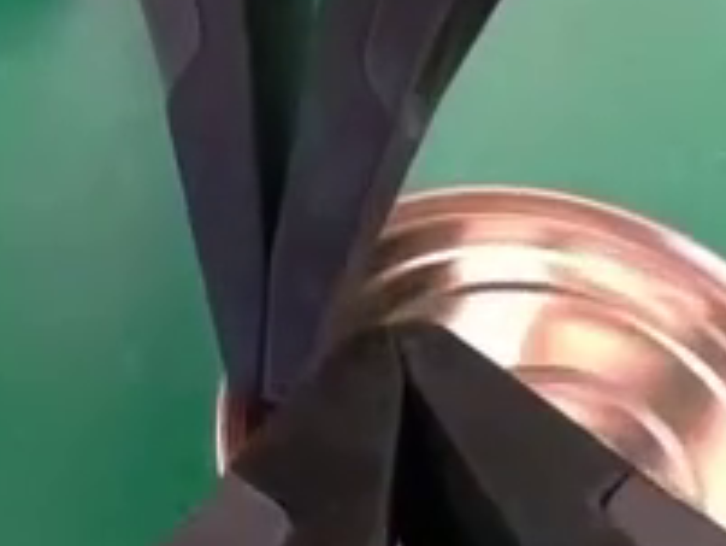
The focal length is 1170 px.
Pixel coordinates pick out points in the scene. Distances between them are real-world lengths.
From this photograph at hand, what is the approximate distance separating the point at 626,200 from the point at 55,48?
0.124 metres

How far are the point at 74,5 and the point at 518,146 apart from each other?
103mm

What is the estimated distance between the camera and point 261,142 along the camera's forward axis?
131mm

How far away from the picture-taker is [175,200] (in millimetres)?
223

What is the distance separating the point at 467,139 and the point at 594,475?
0.176 meters

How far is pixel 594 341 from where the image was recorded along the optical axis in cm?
18.9

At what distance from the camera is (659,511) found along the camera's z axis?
7.1 centimetres

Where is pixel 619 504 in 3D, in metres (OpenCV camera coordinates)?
(0.015, 0.014, 0.071)

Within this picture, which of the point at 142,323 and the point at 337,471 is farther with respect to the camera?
the point at 142,323

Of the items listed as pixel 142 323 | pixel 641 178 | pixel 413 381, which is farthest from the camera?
pixel 641 178

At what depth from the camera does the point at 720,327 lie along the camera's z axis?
0.190 metres

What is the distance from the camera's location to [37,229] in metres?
0.212

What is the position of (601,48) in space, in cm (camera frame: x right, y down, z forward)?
(5.5, -5.3, 27.3)

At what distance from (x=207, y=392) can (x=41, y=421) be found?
0.090ft

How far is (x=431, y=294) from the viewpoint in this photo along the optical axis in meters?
0.189

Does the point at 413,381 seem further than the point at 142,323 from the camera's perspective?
No

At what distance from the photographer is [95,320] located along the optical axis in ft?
0.663

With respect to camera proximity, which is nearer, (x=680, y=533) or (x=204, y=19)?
(x=680, y=533)

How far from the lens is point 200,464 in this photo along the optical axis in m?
0.187

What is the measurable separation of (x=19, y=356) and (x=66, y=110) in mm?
61

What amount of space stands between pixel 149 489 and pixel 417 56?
0.293ft

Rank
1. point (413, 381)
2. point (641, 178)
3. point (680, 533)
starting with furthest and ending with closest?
point (641, 178) → point (413, 381) → point (680, 533)

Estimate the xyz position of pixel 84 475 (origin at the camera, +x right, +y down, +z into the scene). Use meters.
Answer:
(-0.043, 0.031, 0.183)
